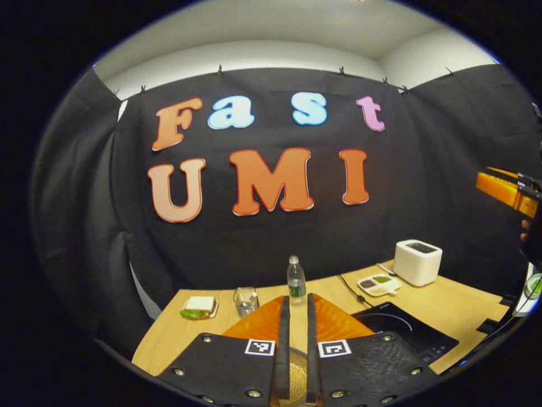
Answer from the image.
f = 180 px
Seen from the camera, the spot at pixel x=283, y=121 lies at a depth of 79.7 cm.
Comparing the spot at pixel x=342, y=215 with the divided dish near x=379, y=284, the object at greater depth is the spot at pixel x=342, y=215.
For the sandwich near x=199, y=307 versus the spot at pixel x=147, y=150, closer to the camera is the sandwich near x=199, y=307.
